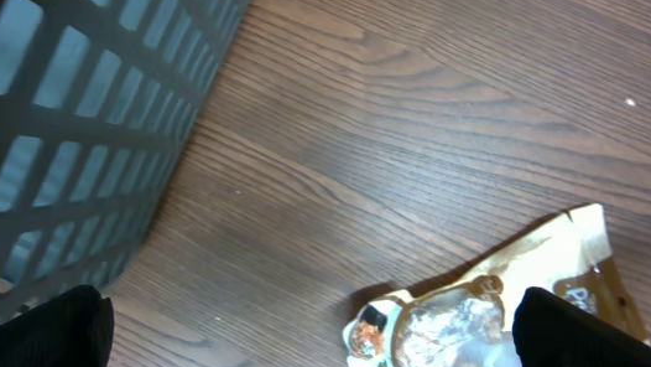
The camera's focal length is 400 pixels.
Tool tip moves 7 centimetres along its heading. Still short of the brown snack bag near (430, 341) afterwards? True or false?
True
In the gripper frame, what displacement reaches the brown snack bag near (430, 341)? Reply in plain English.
Measured from the fingertips in the gripper frame, the brown snack bag near (430, 341) lies 99 millimetres right, 178 millimetres down and 144 millimetres forward.
